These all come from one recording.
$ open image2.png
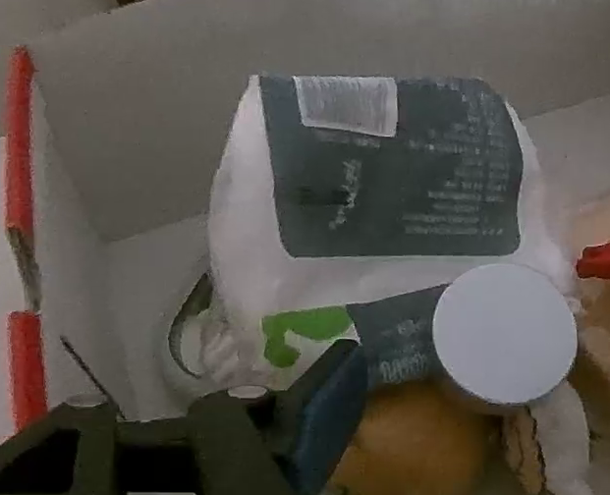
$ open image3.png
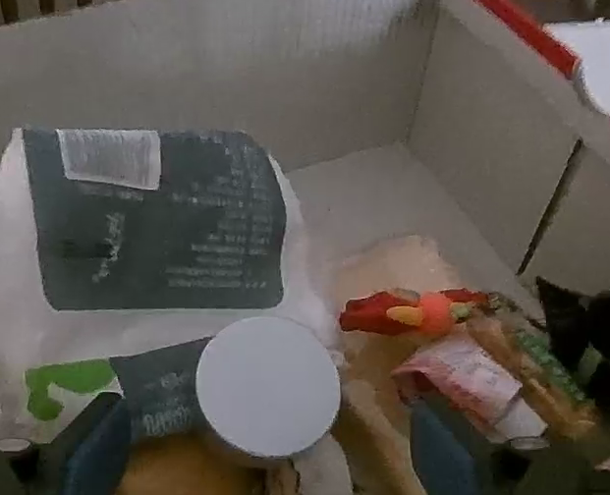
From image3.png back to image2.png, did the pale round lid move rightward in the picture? yes
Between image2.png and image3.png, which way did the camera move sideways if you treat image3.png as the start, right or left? left
